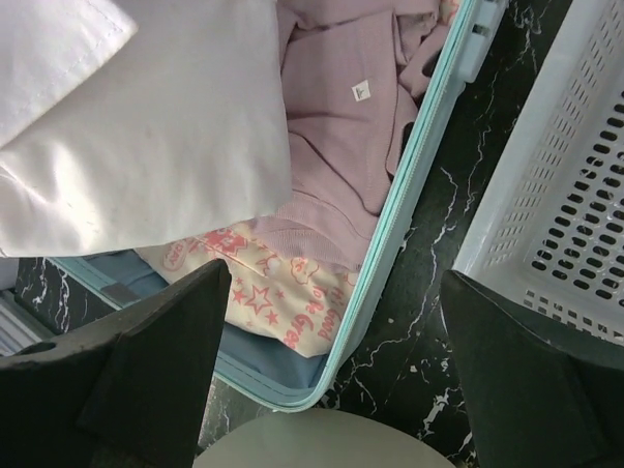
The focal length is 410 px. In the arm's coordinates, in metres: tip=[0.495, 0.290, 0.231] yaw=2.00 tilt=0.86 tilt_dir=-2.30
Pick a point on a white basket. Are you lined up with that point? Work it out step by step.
White basket: pixel (564, 237)
Going straight down, the gripper lands at: (440, 222)
Error right in the picture ≈ 0.093 m
Error up in the picture ≈ -0.008 m
Picture right, in the arm's axes = (cos(yaw), sin(yaw)) = (cos(2.00), sin(2.00)) = (-0.416, 0.909)
Picture up, in the arm's axes = (-sin(yaw), cos(yaw)) = (-0.909, -0.416)
Move = error right × picture right + error up × picture up = 0.093 × (-0.416, 0.909) + (-0.008) × (-0.909, -0.416) = (-0.031, 0.088) m
Goal = tip + move = (0.495, 0.290) + (-0.031, 0.088) = (0.464, 0.378) m
Distance to move = √((-0.031)² + 0.088²) = 0.093 m
Lined up (within 0.02 m)? 0.093 ≥ 0.02, so no
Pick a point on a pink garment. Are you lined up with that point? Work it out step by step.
Pink garment: pixel (353, 27)
Going straight down, the gripper lands at: (440, 222)
Error right in the picture ≈ -0.050 m
Error up in the picture ≈ 0.145 m
Picture right, in the arm's axes = (cos(yaw), sin(yaw)) = (cos(2.00), sin(2.00)) = (-0.416, 0.909)
Picture up, in the arm's axes = (-sin(yaw), cos(yaw)) = (-0.909, -0.416)
Move = error right × picture right + error up × picture up = -0.050 × (-0.416, 0.909) + 0.145 × (-0.909, -0.416) = (-0.111, -0.106) m
Goal = tip + move = (0.495, 0.290) + (-0.111, -0.106) = (0.384, 0.184) m
Distance to move = √((-0.111)² + (-0.106)²) = 0.153 m
Lined up (within 0.02 m)? 0.153 ≥ 0.02, so no
